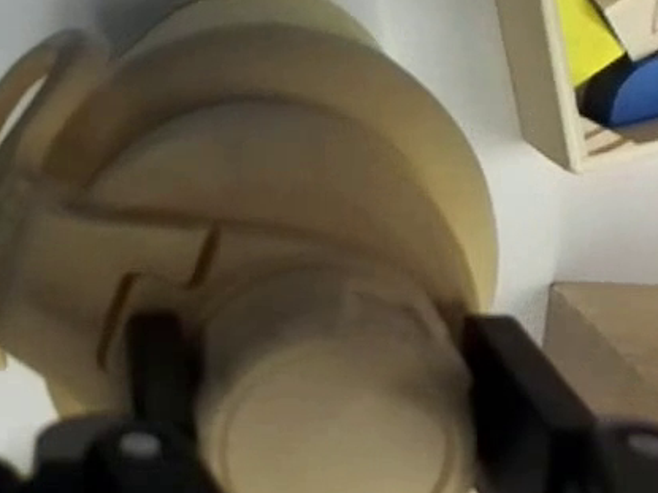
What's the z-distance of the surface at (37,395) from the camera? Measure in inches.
16.5 inches
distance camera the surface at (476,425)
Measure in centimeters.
16.4 centimeters
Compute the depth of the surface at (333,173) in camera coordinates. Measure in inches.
7.1 inches
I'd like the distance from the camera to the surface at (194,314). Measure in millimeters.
167 millimeters
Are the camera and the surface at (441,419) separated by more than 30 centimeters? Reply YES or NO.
NO
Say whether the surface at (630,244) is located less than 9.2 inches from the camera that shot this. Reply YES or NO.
NO
